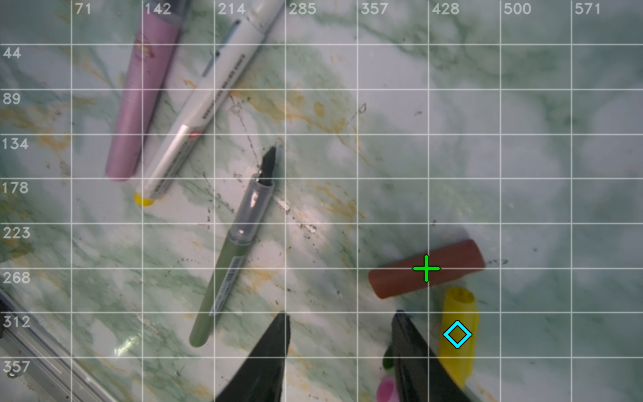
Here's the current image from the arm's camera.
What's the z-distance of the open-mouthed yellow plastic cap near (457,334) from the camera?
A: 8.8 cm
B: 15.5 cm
A
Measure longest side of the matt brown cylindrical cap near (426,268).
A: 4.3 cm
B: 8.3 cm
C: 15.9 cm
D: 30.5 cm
A
